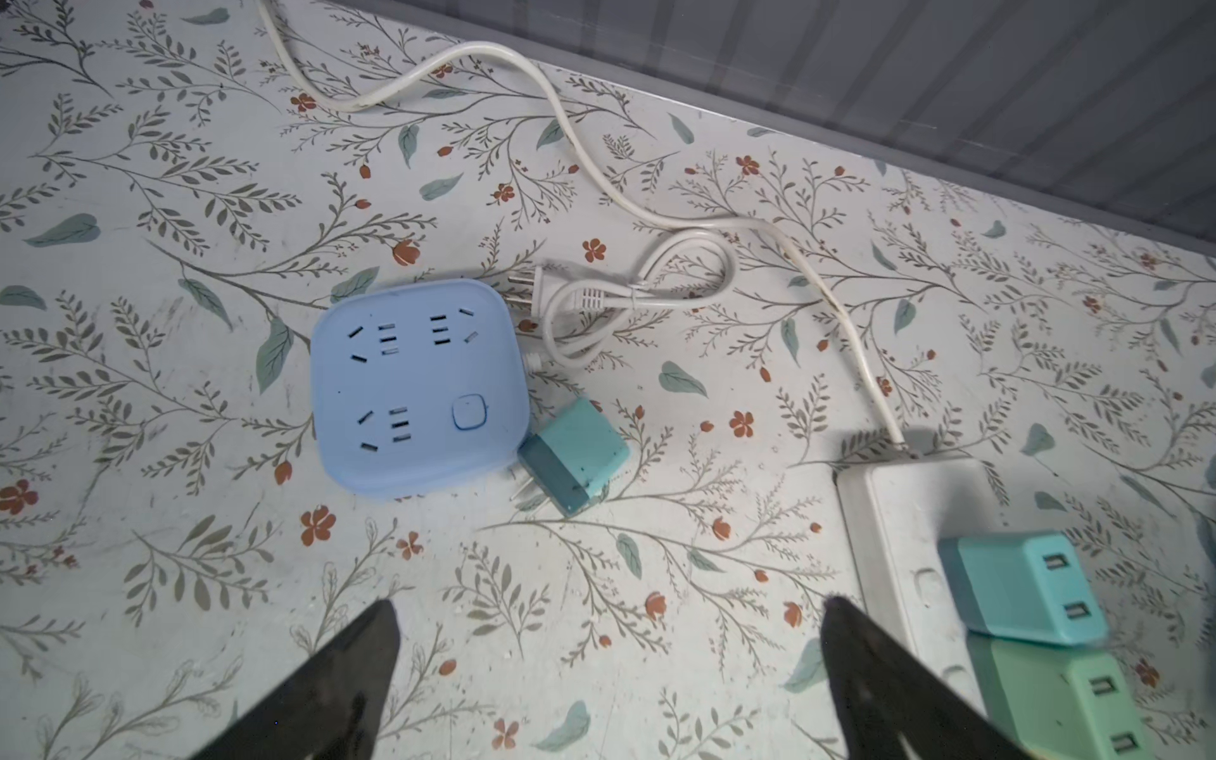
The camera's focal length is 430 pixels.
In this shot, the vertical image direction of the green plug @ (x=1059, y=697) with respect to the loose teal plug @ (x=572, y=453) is down.
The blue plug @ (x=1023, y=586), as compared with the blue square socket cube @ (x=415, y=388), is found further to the right in the image.
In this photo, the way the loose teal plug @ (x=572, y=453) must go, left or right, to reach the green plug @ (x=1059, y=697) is right.
